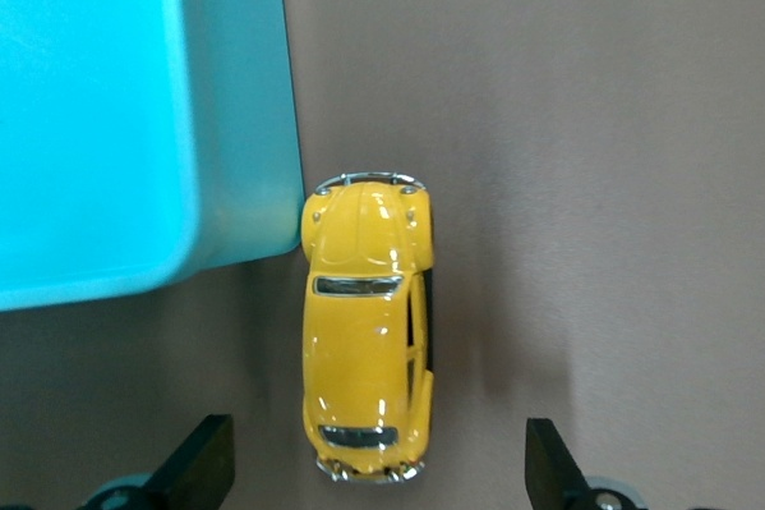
- Does the cyan bin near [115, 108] lie left or right of the jaws?
- left
- As the gripper's camera sees it, which way, up or down, to aim at the cyan bin?
- up
- If I want the fingers aimed exactly at the yellow beetle car, how do I shift them without going forward? (Unit: millimeters) Roughly is fine.
- 4 mm to the left, 31 mm up
- At what distance from the camera does the yellow beetle car appear? (Unit: millimeters) Roughly is fine.
- 162 mm
